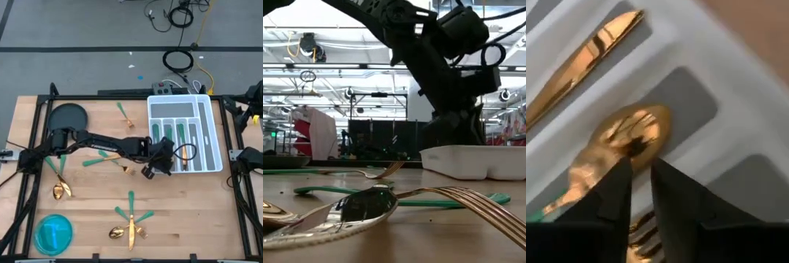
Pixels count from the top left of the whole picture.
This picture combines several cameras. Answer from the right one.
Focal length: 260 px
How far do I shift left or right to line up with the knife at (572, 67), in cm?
4 centimeters left
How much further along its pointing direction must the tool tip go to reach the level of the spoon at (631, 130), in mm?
29 millimeters
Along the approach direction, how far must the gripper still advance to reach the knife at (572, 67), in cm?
7 centimeters
